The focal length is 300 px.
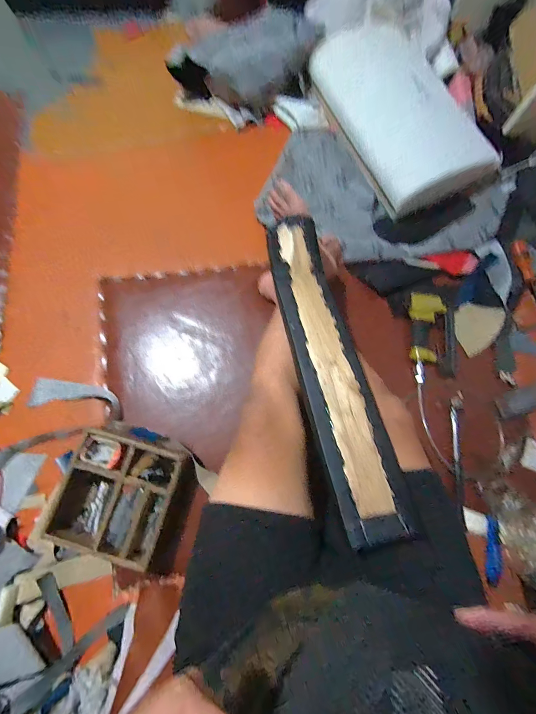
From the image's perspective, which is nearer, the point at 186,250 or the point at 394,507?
the point at 394,507

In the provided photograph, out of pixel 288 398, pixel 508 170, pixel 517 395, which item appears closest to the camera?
pixel 288 398

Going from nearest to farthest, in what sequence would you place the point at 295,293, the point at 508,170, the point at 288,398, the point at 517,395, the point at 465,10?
1. the point at 288,398
2. the point at 295,293
3. the point at 517,395
4. the point at 508,170
5. the point at 465,10

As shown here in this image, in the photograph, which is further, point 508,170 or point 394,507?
point 508,170

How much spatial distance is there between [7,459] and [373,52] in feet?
4.966

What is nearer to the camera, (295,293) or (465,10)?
(295,293)

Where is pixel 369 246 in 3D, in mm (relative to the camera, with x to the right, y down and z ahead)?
(272, -295, 809)

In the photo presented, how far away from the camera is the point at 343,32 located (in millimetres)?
946

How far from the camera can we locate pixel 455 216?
867 millimetres

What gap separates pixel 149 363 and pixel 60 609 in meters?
0.535

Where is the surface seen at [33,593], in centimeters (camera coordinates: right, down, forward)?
(-47.3, 47.8, 61.3)

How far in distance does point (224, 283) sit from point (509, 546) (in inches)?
35.03

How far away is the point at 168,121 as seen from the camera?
97.6 centimetres

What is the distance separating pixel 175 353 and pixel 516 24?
1.346 metres

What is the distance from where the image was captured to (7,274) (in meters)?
0.821

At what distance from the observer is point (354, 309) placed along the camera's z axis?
2.815 feet

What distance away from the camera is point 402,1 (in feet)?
3.074

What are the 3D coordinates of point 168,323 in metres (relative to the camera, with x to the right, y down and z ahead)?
(-0.261, -0.089, 0.795)

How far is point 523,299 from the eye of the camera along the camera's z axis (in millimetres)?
820

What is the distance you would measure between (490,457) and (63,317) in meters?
1.116

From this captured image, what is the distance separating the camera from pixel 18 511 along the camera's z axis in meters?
0.660

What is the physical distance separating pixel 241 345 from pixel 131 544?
479 millimetres

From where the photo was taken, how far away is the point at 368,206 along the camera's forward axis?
864mm
